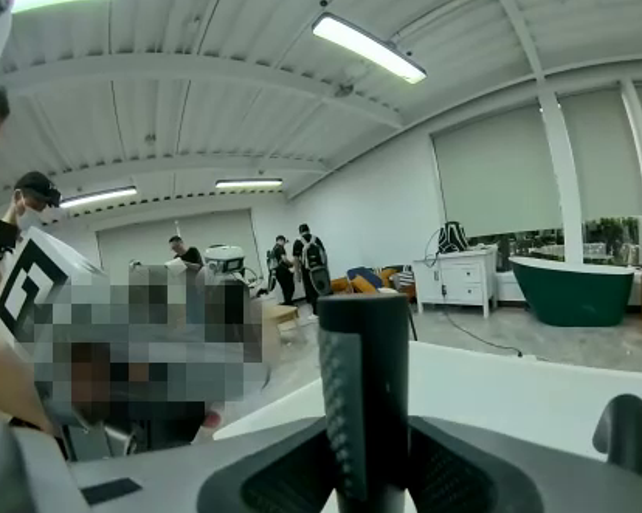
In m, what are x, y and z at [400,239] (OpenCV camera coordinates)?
(1.262, -0.299, 3.633)

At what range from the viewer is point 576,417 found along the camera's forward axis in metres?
0.266

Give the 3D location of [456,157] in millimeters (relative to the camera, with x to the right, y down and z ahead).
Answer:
(1743, -1418, 2771)

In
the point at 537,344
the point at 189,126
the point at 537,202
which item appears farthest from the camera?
the point at 189,126

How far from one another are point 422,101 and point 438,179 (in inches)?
42.01

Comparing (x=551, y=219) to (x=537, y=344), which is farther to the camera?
(x=551, y=219)

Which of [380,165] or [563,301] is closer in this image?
[563,301]

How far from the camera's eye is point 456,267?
2.367 metres

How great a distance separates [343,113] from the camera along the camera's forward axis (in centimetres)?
298.6

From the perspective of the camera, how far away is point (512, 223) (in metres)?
2.288

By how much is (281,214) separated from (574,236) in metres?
5.263

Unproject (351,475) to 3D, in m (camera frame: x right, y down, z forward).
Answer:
(0.007, 0.076, 0.061)

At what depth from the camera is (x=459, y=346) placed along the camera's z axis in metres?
1.697

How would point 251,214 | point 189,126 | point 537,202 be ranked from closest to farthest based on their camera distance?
point 537,202
point 189,126
point 251,214

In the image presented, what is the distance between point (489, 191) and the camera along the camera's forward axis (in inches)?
97.66

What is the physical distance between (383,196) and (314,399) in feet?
11.963

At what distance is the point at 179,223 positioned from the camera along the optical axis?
4461 millimetres

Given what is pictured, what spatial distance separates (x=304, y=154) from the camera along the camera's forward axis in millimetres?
4074

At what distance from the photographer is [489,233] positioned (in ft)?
8.346

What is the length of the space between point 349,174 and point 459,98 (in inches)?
91.50

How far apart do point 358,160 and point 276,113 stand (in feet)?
5.843

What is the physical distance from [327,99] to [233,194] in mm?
3316
